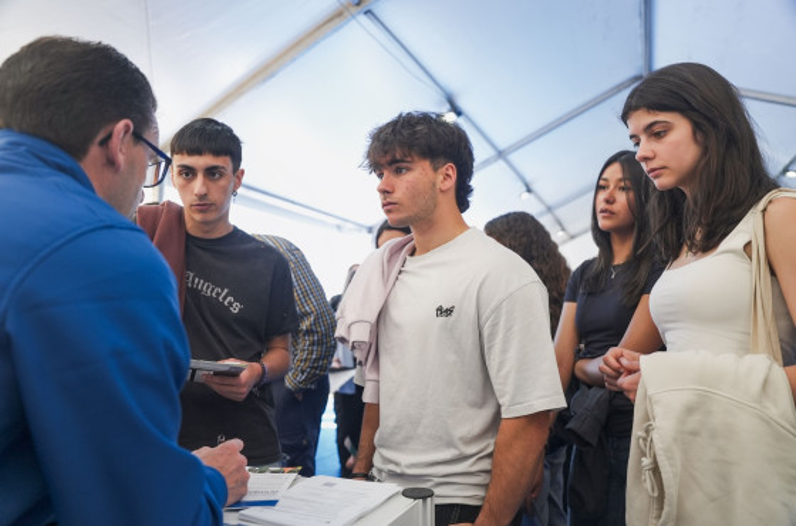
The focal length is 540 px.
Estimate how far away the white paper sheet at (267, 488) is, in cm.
107.6
